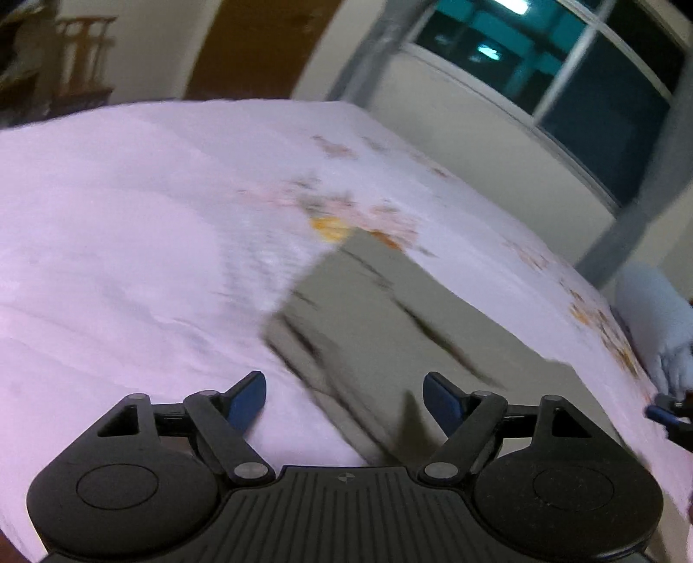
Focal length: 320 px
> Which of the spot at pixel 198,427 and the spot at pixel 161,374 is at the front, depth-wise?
The spot at pixel 198,427
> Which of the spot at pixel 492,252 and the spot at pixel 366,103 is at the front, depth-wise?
The spot at pixel 492,252
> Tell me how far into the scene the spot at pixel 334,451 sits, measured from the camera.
Approx. 16.4 centimeters
